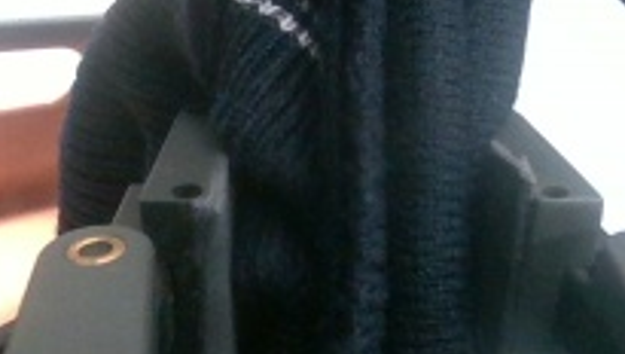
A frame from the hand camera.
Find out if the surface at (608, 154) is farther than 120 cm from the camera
No
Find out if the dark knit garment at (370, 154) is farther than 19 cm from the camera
No
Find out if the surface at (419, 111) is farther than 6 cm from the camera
Yes
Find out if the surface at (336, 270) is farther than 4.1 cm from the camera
Yes
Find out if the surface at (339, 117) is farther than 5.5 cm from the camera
Yes
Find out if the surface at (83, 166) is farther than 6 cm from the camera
Yes
